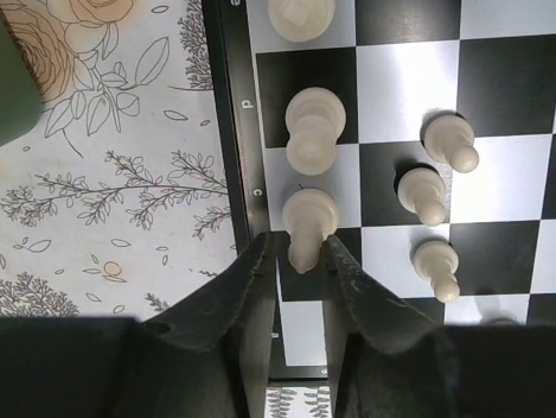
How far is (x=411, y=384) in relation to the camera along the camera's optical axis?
0.045 meters

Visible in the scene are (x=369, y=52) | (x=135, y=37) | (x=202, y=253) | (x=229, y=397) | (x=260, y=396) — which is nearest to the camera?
(x=229, y=397)

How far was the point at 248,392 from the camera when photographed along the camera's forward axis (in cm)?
8.4

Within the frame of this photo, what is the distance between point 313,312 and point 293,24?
0.359ft

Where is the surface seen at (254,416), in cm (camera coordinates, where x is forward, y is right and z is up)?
(9.4, -0.5, -4.1)

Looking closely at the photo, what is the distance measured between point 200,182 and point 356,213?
63 mm

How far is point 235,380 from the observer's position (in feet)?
0.223

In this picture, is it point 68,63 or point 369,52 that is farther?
point 68,63

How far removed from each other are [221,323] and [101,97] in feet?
0.410

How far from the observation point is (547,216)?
15.8 centimetres

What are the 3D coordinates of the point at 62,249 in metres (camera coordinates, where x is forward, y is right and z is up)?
(0.205, -0.093, -0.017)

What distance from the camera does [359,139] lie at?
0.502ft

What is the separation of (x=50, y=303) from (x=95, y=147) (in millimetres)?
83

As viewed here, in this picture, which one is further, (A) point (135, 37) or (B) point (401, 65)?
(A) point (135, 37)

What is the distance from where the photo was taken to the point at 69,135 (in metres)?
0.181

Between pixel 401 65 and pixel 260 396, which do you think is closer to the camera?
pixel 260 396

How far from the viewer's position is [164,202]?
0.622 feet

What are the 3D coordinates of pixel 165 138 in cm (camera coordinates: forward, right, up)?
(17.8, -4.3, 2.7)

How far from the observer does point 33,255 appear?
20.7 cm

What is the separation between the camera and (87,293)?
0.701ft

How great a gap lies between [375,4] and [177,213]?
0.361 feet

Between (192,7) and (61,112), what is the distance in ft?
0.215

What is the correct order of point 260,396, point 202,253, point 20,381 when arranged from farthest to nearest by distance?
1. point 202,253
2. point 260,396
3. point 20,381
